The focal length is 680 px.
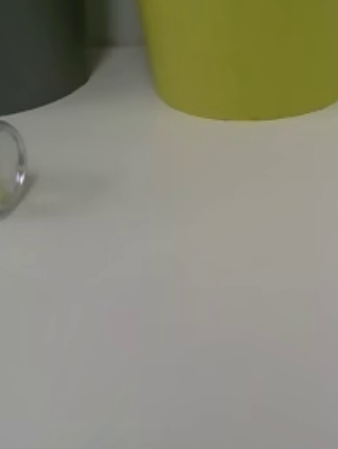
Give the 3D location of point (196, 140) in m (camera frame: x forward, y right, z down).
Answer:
(0.458, 0.018, -0.058)

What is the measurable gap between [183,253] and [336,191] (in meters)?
0.10

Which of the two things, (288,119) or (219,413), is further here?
(288,119)

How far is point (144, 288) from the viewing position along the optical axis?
1.070ft

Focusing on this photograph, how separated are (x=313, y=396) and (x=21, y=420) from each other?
0.11 meters

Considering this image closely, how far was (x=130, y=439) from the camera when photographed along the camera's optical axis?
0.822ft

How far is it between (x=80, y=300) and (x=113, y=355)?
4.3 cm

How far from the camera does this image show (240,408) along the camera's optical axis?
25.8 cm

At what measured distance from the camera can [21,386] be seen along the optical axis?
10.98 inches

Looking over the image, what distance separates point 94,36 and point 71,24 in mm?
122

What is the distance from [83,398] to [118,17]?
44.5cm

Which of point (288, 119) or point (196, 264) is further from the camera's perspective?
point (288, 119)

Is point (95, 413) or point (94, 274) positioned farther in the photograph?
point (94, 274)

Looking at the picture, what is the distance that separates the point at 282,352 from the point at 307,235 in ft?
0.29

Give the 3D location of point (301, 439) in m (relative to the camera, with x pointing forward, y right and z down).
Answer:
(0.242, 0.047, 0.077)

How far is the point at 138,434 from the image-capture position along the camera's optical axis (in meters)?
0.25

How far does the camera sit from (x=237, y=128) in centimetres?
46.9

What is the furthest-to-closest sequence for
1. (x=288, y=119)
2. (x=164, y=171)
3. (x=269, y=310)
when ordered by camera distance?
(x=288, y=119), (x=164, y=171), (x=269, y=310)

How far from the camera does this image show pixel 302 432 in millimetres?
245

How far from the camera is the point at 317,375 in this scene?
0.878 feet

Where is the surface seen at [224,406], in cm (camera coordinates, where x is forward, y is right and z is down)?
(25.9, 2.2, 6.9)

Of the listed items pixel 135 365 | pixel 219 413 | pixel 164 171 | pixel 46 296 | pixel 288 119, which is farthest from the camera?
pixel 288 119

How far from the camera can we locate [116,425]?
257 millimetres
